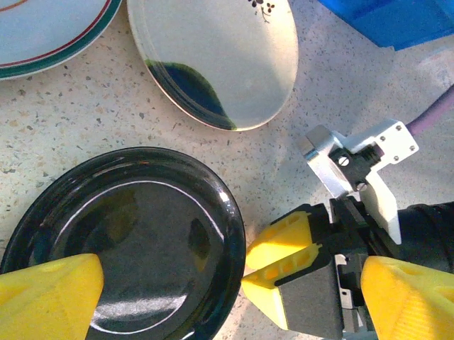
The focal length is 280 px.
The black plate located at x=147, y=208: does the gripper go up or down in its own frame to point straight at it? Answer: down
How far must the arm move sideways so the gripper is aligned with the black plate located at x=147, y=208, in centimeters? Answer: left 5.6 cm
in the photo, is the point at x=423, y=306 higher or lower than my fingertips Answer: lower
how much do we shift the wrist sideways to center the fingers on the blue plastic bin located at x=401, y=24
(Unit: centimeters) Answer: right 18.9 cm
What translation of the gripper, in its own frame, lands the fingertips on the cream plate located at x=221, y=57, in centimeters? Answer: left 0.9 cm; up 5.3 cm; forward 17.3 cm
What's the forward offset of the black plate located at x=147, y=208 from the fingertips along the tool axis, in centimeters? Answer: ~8.4 cm
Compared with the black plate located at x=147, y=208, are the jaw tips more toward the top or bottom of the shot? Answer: bottom
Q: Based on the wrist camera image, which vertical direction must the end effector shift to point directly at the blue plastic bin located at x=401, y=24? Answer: up
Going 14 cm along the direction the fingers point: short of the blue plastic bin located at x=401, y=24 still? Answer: yes
